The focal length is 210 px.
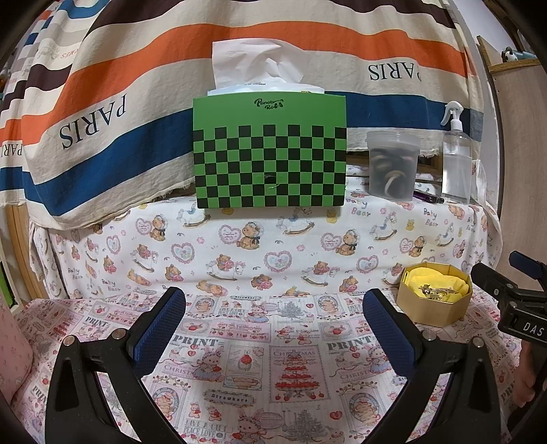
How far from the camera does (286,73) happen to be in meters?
0.248

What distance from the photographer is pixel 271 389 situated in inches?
5.84

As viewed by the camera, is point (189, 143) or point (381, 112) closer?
point (189, 143)

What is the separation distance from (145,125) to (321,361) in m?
0.354

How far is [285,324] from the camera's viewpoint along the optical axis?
241 mm

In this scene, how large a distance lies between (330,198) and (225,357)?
210mm

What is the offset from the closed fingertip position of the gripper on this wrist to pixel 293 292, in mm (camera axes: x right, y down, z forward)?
(32, 61, 171)

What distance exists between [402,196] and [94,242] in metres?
0.516

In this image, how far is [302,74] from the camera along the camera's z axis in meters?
0.249

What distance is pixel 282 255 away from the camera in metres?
0.274

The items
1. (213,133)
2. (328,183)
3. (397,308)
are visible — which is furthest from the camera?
(397,308)

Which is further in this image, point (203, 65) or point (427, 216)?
point (427, 216)

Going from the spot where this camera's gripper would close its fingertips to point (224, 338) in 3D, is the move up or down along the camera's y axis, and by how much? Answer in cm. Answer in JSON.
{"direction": "down", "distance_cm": 9.0}

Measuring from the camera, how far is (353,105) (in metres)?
0.303

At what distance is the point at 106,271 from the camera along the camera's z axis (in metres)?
0.278

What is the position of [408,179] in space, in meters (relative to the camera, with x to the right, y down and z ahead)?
(0.209, -0.075, 0.265)

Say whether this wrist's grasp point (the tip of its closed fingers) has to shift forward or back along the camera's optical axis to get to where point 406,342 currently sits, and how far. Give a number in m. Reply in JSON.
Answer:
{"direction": "back", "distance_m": 0.074}

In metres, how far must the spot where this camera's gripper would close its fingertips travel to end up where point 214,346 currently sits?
0.130

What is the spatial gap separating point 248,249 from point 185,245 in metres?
0.088

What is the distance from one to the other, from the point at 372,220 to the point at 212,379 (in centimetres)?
27.1

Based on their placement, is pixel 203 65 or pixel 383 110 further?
pixel 383 110

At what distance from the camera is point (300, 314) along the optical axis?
0.258m

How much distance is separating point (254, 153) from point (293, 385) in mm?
238

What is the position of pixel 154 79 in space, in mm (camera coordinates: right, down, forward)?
(-157, -199, 194)

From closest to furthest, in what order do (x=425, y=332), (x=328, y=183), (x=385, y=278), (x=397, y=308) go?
(x=425, y=332)
(x=328, y=183)
(x=397, y=308)
(x=385, y=278)

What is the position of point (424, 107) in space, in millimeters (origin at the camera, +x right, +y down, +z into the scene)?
(282, -223, 262)

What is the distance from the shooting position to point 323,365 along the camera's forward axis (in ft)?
0.576
